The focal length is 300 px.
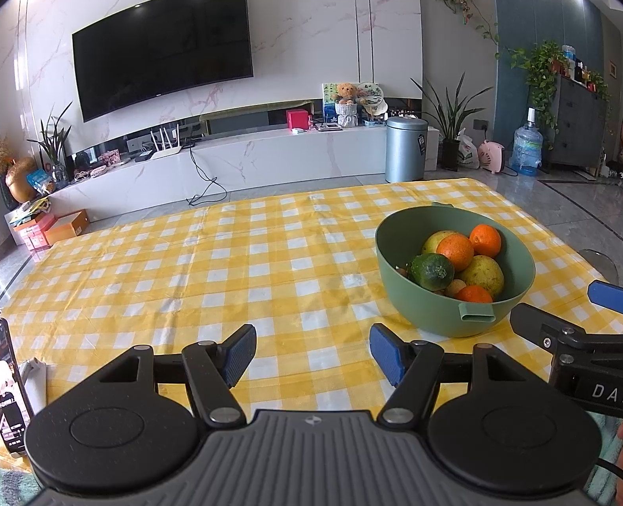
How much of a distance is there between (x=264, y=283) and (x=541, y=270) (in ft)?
1.447

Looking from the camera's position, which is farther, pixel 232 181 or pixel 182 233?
pixel 232 181

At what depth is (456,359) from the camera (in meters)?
0.088

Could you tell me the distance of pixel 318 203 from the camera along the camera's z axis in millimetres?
597

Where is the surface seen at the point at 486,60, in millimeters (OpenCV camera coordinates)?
(1443, -1611, 1724)

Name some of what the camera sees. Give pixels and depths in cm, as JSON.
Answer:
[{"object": "table", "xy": [232, 272], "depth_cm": 42.4}]

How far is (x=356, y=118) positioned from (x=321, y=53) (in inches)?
20.17

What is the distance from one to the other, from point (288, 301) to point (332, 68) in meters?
1.867

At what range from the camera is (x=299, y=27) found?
1496mm

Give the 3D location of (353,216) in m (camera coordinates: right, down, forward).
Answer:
(0.078, -0.068, 0.545)

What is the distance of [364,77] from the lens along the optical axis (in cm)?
175.8

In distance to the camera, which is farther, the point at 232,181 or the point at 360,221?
the point at 232,181

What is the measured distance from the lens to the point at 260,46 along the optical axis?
153.0 centimetres

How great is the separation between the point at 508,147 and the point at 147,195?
299.9 centimetres

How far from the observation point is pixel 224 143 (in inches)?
65.99

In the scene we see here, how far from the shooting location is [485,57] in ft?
5.594

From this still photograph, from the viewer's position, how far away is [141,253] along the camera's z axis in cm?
49.1

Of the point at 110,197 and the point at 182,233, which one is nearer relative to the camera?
the point at 182,233
